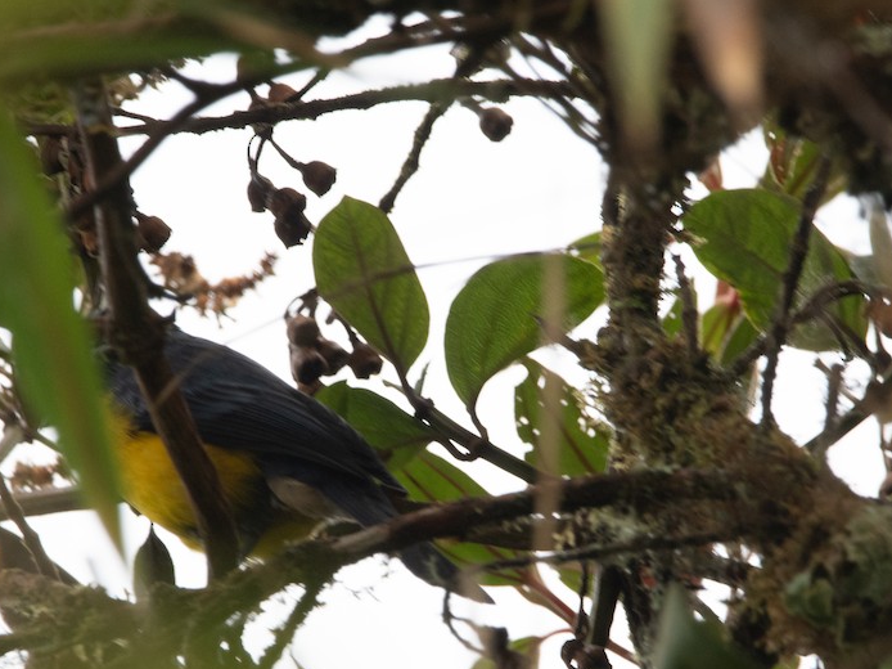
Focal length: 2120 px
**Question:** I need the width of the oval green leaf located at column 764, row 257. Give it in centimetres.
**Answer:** 4.0

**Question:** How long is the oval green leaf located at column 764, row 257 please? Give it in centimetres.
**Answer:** 7.5

